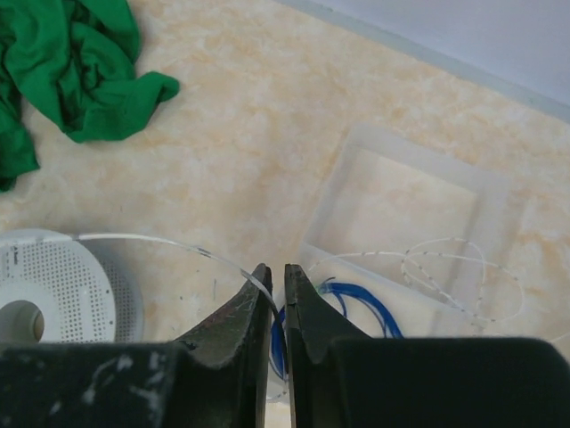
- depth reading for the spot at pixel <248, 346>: 7.7 cm.
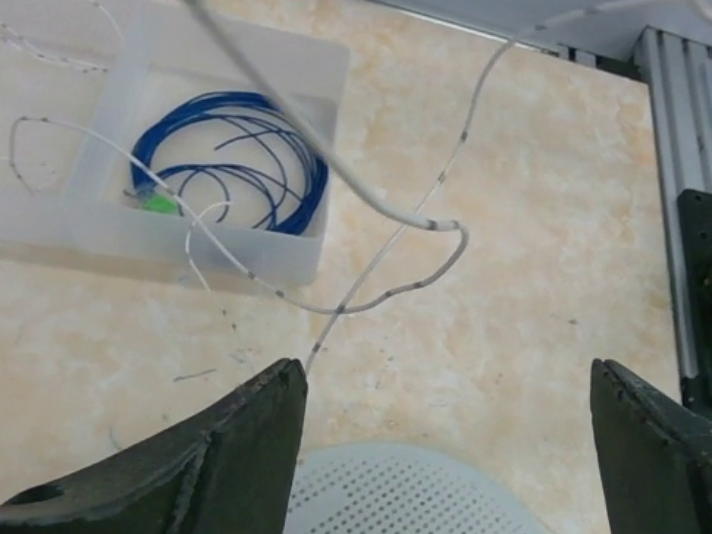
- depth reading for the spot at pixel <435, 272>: 45.3 cm.
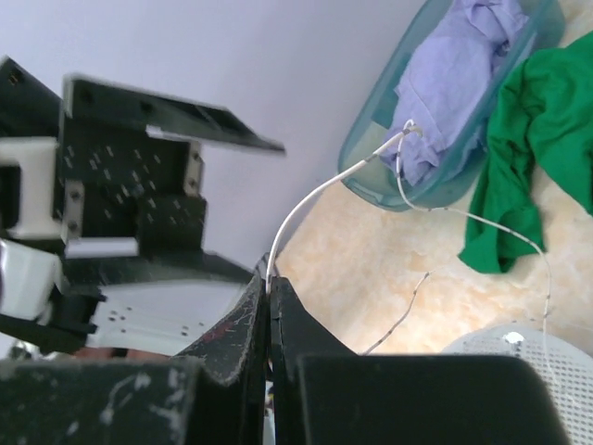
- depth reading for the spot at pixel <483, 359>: 3.4 cm.
